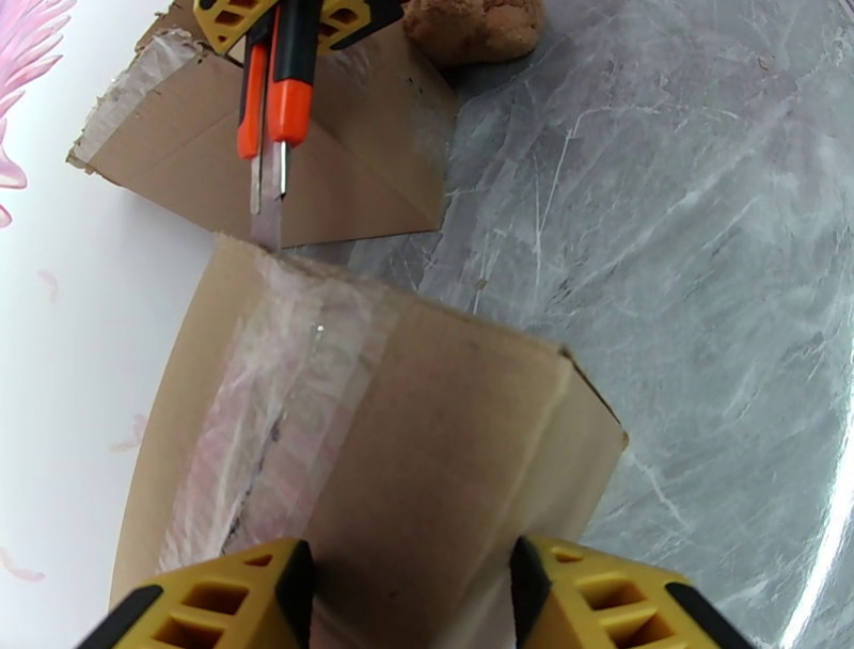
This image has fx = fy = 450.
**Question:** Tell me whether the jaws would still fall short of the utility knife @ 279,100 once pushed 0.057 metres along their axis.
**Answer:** Yes

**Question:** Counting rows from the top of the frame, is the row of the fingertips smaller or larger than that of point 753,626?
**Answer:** Smaller

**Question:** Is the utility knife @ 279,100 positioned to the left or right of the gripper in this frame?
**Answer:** Left

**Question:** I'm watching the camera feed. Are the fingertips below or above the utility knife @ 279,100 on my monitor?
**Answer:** Below

